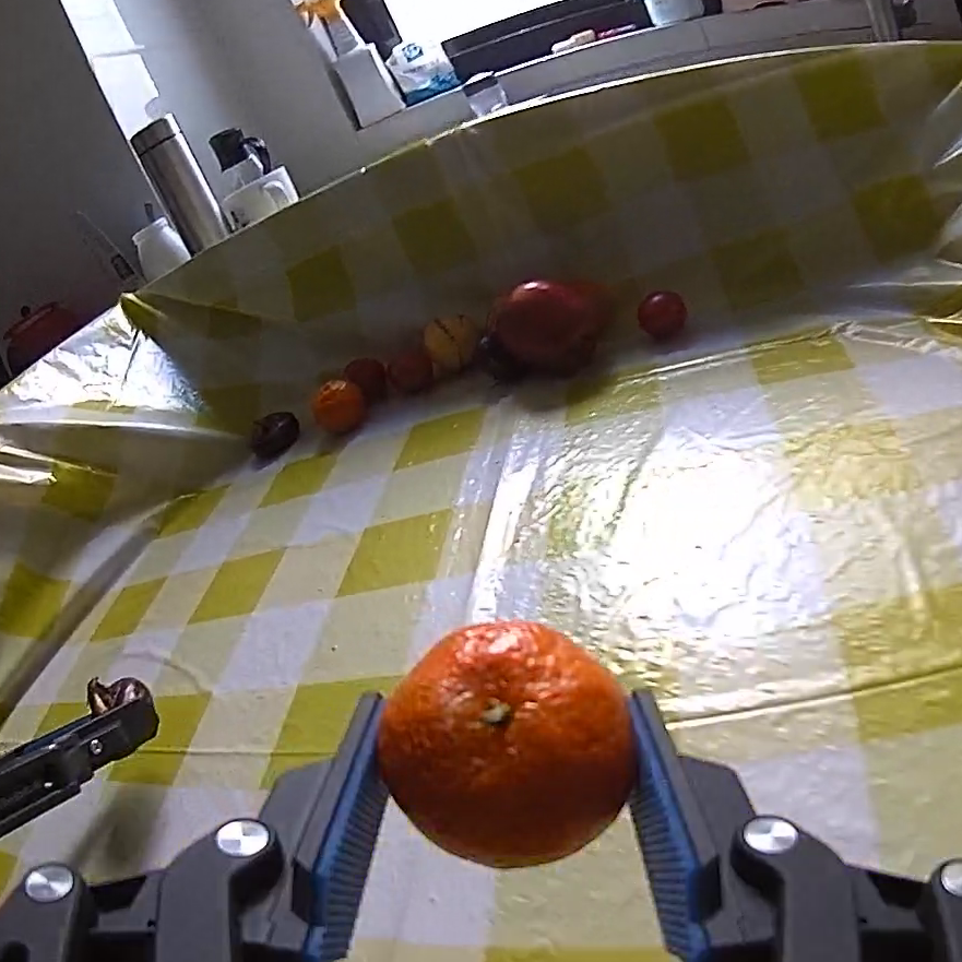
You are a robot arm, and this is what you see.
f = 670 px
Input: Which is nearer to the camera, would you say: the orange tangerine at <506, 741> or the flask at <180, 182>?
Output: orange tangerine
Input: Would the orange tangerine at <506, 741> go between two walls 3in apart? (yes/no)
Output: Yes
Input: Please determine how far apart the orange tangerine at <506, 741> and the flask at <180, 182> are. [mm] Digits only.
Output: 836
